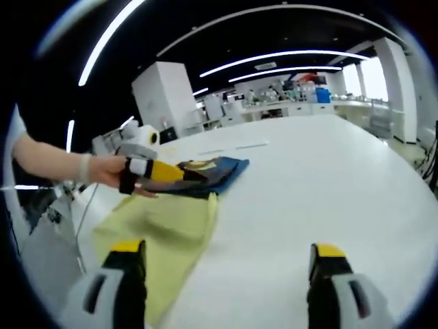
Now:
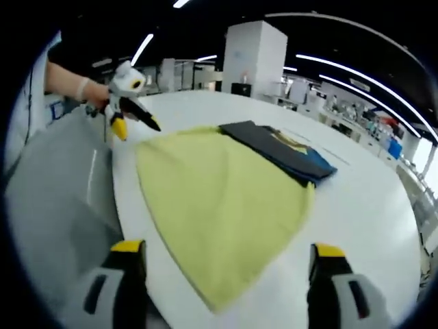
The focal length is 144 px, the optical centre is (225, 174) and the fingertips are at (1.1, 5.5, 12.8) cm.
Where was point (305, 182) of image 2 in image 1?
[208, 195]
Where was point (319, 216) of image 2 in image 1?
[228, 217]
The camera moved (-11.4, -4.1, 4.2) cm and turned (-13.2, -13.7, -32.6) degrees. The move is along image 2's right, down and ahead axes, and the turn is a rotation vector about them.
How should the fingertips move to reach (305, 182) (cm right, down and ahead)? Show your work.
Same point in image 1: (208, 195)
Lens distortion: too large to triangulate
Estimated depth ≈ 24.0 cm
Right of the camera ≈ 14.9 cm
Down from the camera ≈ 1.4 cm
Offset = (right, down, depth) - fingertips = (14.9, 1.4, 24.0) - (1.1, 5.5, 12.8) = (13.8, -4.1, 11.2) cm
If I closed now, would that point be between the fingertips? no
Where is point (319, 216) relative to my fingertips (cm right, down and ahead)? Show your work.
Same point in image 1: (228, 217)
Lens distortion: too large to triangulate
Estimated depth ≈ 18.2 cm
Right of the camera ≈ 14.6 cm
Down from the camera ≈ 6.4 cm
Offset = (right, down, depth) - fingertips = (14.6, 6.4, 18.2) - (1.1, 5.5, 12.8) = (13.5, 0.9, 5.4) cm
If I closed now, would that point be between the fingertips? no
